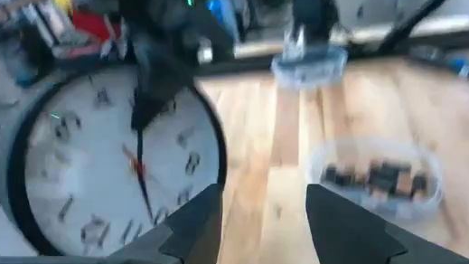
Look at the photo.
sideways move needed to align with the container at (346, 151)?
0.145 m to the right
How far forward along the gripper's pointing direction does the container at (346, 151) sit relative to the gripper's fingertips?
0.311 m
